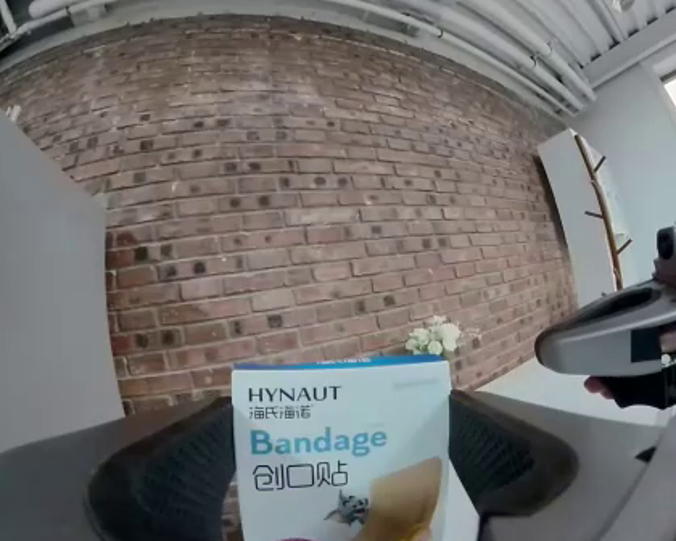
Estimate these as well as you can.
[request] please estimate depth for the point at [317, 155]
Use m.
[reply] 0.780 metres or so.
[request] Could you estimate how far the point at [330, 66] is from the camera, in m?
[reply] Somewhere near 0.882 metres.
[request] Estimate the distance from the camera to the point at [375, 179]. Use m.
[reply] Looks like 0.835 metres.
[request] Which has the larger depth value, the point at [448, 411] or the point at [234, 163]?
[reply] Probably the point at [234, 163].
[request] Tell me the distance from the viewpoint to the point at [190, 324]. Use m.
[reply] It's about 0.582 metres away.
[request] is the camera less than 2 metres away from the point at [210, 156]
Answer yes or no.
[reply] yes
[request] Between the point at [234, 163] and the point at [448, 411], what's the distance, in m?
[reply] Estimated: 0.807 metres.
